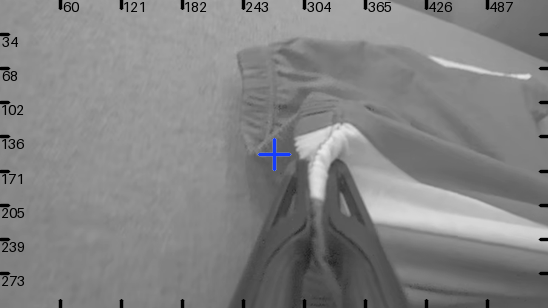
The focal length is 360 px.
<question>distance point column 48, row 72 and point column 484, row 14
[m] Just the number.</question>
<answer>0.682</answer>
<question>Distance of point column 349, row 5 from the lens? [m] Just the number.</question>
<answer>0.349</answer>
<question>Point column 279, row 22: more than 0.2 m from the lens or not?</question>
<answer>yes</answer>
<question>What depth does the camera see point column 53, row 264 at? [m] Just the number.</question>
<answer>0.144</answer>
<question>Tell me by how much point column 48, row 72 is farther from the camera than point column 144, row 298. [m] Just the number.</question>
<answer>0.041</answer>
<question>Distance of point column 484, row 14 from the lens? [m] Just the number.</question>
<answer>0.606</answer>
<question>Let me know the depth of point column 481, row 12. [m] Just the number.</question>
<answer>0.610</answer>
